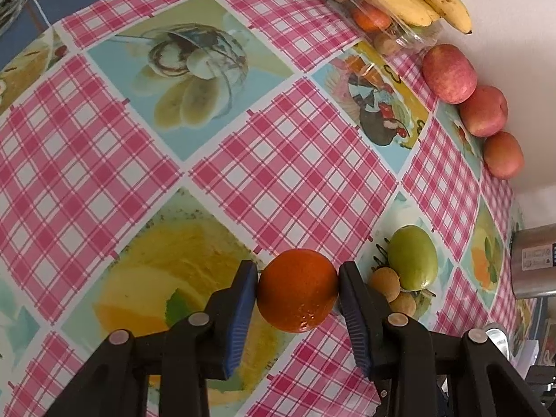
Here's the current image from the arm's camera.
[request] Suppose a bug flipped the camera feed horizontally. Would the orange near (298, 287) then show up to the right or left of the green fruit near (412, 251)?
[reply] right
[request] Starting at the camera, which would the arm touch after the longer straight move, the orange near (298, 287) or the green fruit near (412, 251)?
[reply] the green fruit
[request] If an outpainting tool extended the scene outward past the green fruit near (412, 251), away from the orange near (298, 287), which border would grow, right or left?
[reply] right
